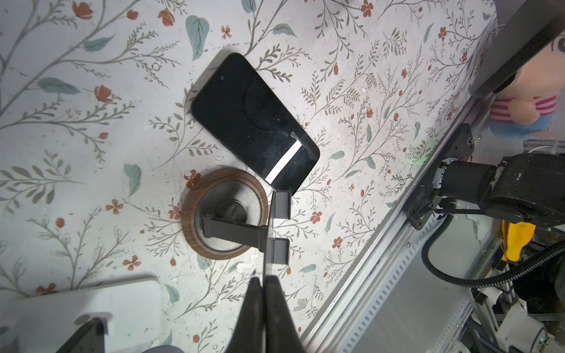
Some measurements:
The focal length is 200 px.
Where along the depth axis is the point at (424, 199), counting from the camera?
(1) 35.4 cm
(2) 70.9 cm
(1)
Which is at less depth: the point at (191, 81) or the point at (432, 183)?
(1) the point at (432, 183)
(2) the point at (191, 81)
(2)
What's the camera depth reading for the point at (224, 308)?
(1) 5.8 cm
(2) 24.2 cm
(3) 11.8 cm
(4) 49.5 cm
(2)
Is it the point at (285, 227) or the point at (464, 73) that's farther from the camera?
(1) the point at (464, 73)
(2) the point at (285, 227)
(1)
